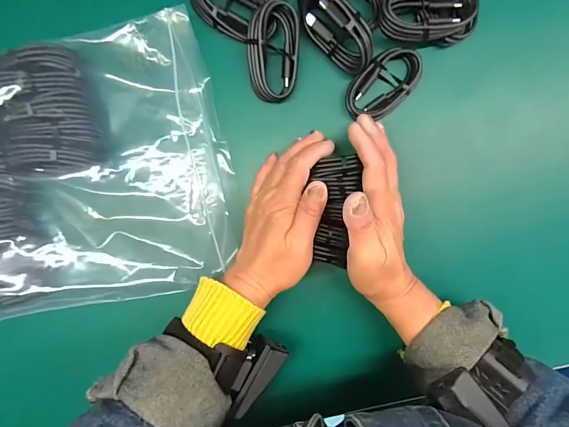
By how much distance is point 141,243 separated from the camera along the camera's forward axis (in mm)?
360

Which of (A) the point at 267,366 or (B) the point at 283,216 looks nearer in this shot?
(B) the point at 283,216

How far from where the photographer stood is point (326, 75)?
34.2 centimetres

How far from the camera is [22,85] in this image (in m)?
0.311

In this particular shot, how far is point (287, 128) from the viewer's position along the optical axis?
359mm

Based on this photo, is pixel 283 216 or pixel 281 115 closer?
pixel 283 216

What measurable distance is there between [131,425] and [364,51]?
325mm

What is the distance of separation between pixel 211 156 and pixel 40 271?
0.572 ft

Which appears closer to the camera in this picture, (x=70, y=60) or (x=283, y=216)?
(x=283, y=216)

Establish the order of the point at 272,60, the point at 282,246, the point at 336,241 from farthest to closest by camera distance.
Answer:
the point at 272,60 > the point at 336,241 > the point at 282,246

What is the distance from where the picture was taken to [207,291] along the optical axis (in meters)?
0.290

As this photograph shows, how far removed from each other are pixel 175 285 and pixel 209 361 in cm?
9.6

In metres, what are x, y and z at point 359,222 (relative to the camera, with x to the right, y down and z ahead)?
(0.053, 0.007, 0.254)

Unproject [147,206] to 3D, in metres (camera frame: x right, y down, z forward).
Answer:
(-0.126, -0.005, 0.355)

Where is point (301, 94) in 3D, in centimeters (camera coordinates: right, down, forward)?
(1.7, -11.0, 35.1)

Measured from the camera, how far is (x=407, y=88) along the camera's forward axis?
1.049 ft

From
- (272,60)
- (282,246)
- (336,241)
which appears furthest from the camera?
(272,60)

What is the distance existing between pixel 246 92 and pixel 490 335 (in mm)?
289

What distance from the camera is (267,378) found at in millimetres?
316

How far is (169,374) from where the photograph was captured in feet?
0.828

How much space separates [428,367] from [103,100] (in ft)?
1.181

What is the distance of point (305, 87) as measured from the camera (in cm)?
34.9

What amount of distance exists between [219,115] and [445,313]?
10.15 inches
